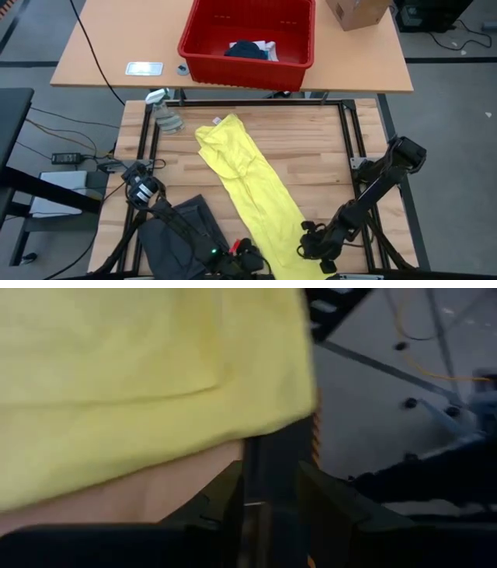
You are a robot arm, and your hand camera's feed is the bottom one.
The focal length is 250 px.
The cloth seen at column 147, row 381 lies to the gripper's left.
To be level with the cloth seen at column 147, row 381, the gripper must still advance 85 millimeters.
